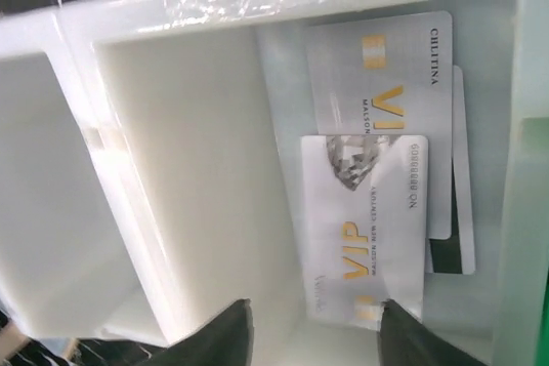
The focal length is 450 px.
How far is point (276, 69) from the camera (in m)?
0.181
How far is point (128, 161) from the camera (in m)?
0.131
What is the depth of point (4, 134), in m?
0.198
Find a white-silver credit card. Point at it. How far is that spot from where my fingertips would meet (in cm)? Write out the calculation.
Where the fingertips would meet: pixel (313, 307), depth ≈ 14.9 cm
White-silver credit card: pixel (380, 58), depth ≈ 16.2 cm
Ahead = object depth - fingertip depth = 16.2 - 14.9 = 1.3 cm
Right of the fingertips ≈ 2.4 cm
Down from the fingertips ≈ -8.9 cm
Distance = √(ahead² + right² + down²) = √(1.3² + 2.4² + (-8.9)²) = 9.3 cm
